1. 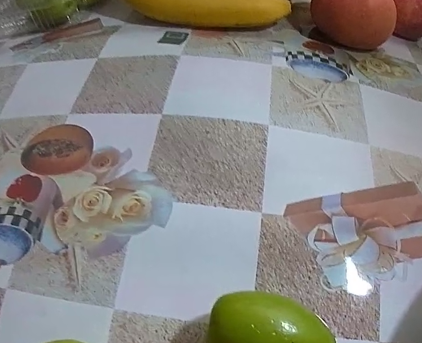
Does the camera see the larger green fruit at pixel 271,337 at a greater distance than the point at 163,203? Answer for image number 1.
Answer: No
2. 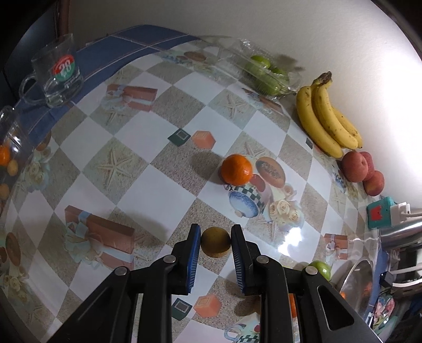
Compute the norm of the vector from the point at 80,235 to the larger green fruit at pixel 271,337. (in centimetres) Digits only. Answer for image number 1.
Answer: 11.3
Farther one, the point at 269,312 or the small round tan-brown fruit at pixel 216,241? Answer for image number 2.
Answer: small round tan-brown fruit at pixel 216,241
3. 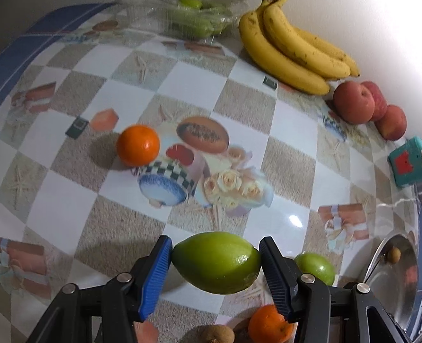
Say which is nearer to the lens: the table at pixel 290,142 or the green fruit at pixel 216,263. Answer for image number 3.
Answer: green fruit
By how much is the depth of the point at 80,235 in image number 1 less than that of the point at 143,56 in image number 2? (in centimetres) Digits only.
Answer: 4.5
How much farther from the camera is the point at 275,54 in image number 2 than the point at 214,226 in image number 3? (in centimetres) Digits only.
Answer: 12.0
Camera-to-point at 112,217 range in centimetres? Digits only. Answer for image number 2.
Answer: 14.2
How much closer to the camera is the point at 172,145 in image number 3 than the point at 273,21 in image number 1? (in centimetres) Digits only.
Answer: 8.8
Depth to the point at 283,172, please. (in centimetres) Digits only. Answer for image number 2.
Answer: 22.3
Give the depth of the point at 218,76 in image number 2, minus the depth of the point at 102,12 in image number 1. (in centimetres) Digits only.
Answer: -5.9
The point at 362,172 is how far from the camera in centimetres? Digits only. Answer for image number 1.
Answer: 19.3
